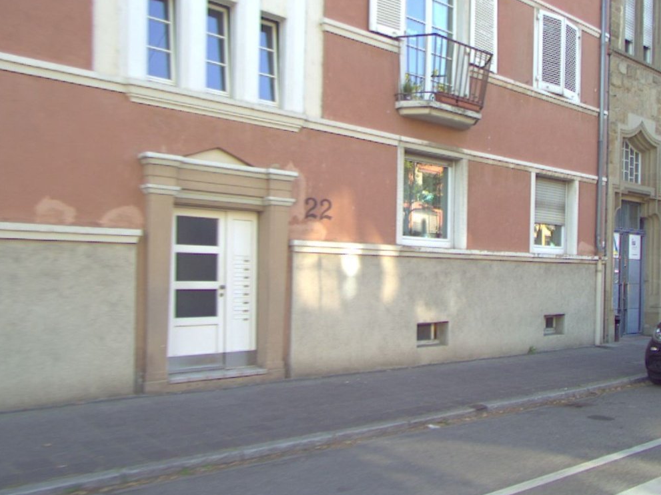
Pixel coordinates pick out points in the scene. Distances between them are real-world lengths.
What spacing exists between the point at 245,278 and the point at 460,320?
13.8 ft

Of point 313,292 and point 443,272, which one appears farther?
point 443,272

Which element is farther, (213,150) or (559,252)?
(559,252)

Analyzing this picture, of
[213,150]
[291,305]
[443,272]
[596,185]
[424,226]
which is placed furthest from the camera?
[596,185]

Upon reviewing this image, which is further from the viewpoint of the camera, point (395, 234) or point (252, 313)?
point (395, 234)

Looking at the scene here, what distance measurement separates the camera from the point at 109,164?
7.71 m

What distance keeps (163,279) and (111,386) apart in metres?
1.32

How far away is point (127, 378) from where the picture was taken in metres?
7.74

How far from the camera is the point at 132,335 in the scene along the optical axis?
7800 millimetres

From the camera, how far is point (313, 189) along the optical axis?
9.54 m

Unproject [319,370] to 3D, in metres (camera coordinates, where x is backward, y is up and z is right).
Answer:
(-9.44, -1.70, -0.15)

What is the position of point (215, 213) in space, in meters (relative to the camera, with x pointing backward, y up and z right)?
(-8.80, 0.43, -1.51)

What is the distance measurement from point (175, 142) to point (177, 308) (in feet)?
8.26

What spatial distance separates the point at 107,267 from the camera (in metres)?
7.66

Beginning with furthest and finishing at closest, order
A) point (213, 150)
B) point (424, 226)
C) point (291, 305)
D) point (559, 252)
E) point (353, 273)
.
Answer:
point (559, 252)
point (424, 226)
point (353, 273)
point (291, 305)
point (213, 150)

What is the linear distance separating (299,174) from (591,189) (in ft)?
25.4

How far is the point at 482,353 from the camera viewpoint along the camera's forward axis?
11745 millimetres

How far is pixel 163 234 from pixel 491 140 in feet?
21.8

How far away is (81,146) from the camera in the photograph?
7.57m

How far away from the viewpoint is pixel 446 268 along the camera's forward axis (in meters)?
11.2

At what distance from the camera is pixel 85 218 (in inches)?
298

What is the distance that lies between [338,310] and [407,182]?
3014 millimetres

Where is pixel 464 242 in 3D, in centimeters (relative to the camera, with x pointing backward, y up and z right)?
(-1155, 7, 235)
